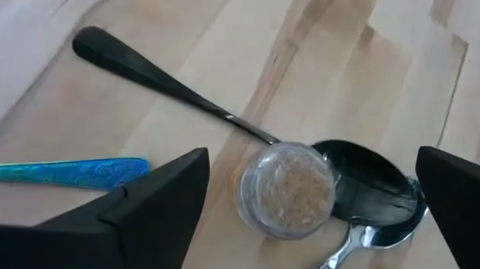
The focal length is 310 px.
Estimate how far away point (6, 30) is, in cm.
15.0
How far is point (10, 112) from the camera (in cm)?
14.2
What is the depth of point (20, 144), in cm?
14.0
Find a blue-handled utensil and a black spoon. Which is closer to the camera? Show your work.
Blue-handled utensil: pixel (99, 173), depth ≈ 14.5 cm
Black spoon: pixel (376, 200), depth ≈ 16.9 cm
Depths: 14.5 < 16.9
Answer: blue-handled utensil
